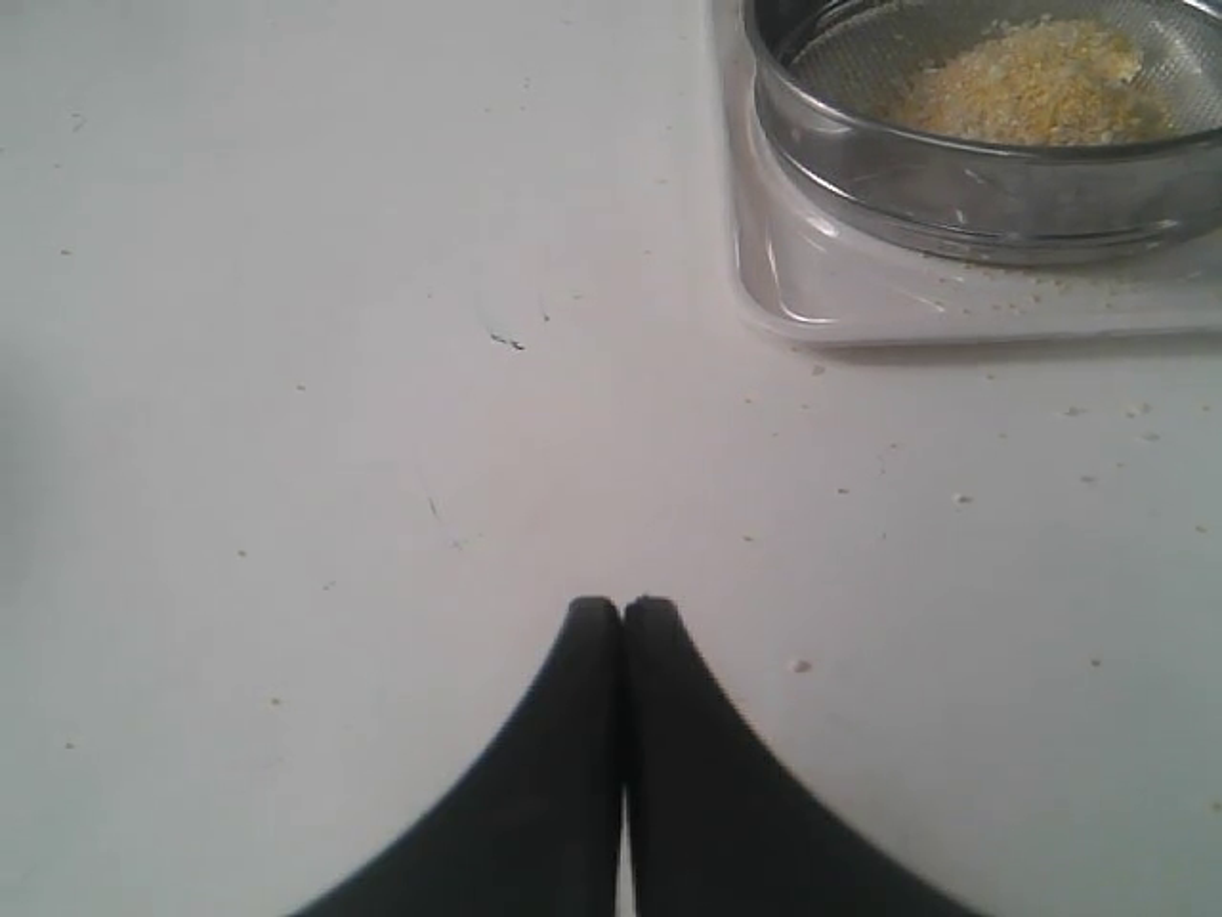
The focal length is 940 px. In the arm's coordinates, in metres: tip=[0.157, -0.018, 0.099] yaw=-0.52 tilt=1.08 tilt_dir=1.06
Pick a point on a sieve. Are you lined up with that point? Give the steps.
Sieve: at (837, 62)
Spot straight below the gripper: (629, 906)
Gap right in the picture ≈ 0.094 m
Gap up in the picture ≈ 0.327 m
Picture right, in the arm's axes = (cos(yaw), sin(yaw)) = (cos(-0.52), sin(-0.52)) = (0.868, -0.497)
Picture up, in the arm's axes = (-sin(yaw), cos(yaw)) = (0.497, 0.868)
Move = gap right × picture right + gap up × picture up = 0.094 × (0.868, -0.497) + 0.327 × (0.497, 0.868) = (0.244, 0.237) m
Goal = tip + move = (0.157, -0.018) + (0.244, 0.237) = (0.401, 0.219) m
Length of the move = √(0.244² + 0.237²) = 0.340 m
Lined up (within 0.02 m)? 0.340 ≥ 0.02, so no
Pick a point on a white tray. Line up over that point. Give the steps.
White tray: at (825, 285)
Spot straight below the gripper: (629, 906)
Gap right in the picture ≈ 0.070 m
Gap up in the picture ≈ 0.190 m
Picture right, in the arm's axes = (cos(yaw), sin(yaw)) = (cos(-0.52), sin(-0.52)) = (0.868, -0.497)
Picture up, in the arm's axes = (-sin(yaw), cos(yaw)) = (0.497, 0.868)
Move = gap right × picture right + gap up × picture up = 0.070 × (0.868, -0.497) + 0.190 × (0.497, 0.868) = (0.155, 0.130) m
Goal = tip + move = (0.157, -0.018) + (0.155, 0.130) = (0.312, 0.112) m
Length of the move = √(0.155² + 0.130²) = 0.202 m
Already lined up (within 0.02 m)? 0.202 ≥ 0.02, so no
